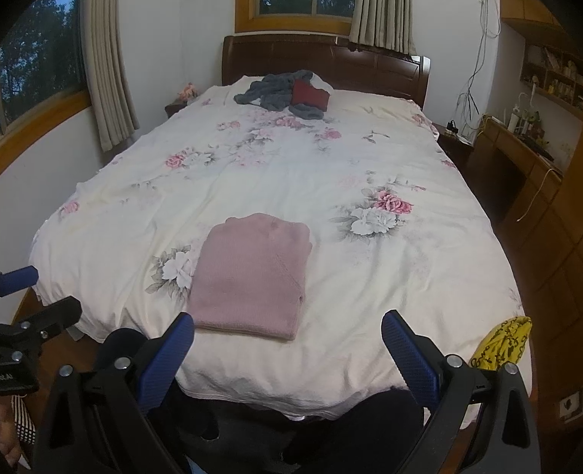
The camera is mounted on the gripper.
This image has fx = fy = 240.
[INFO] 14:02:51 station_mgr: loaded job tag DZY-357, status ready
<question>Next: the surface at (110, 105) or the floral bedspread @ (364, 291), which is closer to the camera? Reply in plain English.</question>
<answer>Going with the floral bedspread @ (364, 291).</answer>
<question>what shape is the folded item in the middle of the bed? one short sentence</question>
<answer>It's roughly rectangular with rounded corners.</answer>
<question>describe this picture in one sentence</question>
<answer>Black gripper arms reach toward a bed with a white floral cover, a folded pink cloth in the middle, and dark grey and maroon cloths near the wooden headboard.</answer>
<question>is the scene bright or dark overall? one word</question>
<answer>Bright</answer>
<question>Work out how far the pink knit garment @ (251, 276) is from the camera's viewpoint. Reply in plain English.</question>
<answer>I'd estimate 42.6 centimeters.</answer>
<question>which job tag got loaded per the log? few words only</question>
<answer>Job tag DZY-357</answer>
